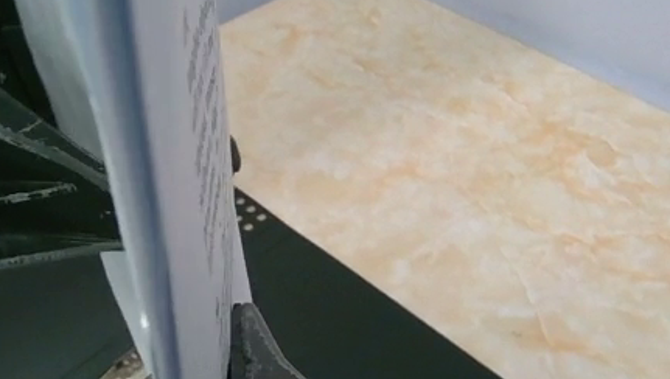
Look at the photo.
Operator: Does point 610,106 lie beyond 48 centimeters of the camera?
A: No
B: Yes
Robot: B
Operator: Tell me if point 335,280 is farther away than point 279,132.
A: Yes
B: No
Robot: B
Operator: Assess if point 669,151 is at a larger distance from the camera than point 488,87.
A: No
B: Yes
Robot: A
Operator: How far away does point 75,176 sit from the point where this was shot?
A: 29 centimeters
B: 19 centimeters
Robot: B
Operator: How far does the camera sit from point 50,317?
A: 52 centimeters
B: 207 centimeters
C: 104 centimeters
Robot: A
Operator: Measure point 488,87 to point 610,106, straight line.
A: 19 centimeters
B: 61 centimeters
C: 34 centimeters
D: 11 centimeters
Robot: D
